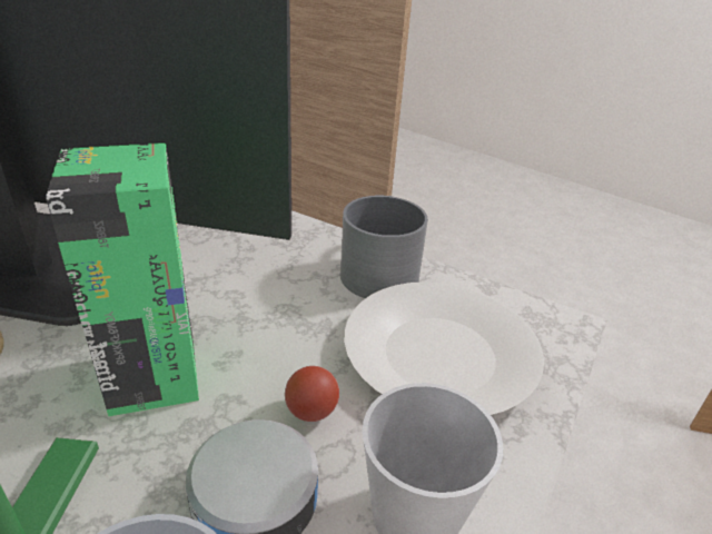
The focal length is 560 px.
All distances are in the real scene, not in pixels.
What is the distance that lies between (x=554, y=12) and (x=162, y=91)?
2.529 metres

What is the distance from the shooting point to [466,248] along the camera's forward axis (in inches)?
87.51

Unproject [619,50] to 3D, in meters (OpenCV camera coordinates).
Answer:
(1.142, -0.939, 2.431)

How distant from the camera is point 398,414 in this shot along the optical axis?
1.213ft

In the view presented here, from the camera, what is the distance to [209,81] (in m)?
0.443

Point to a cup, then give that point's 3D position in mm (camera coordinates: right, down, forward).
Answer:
(428,458), at (51, 134, 390)

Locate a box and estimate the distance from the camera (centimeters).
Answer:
[126, 273], 36.8 centimeters

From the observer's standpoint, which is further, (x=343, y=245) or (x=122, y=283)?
(x=343, y=245)

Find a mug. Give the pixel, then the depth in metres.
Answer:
[382, 254], 0.542 metres

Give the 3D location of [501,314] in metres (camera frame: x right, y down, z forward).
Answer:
(0.140, 0.046, 0.541)

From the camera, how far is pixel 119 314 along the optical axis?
0.384 meters

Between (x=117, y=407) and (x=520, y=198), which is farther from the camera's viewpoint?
(x=520, y=198)

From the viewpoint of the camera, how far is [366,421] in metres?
0.338

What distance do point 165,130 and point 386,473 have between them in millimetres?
334

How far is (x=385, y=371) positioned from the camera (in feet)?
1.573

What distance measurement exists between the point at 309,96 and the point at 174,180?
1.532 metres

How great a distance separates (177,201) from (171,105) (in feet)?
0.298

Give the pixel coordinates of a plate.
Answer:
(445, 343)

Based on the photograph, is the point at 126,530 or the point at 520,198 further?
the point at 520,198

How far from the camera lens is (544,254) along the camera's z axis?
2221mm

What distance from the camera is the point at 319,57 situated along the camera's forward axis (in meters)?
1.850
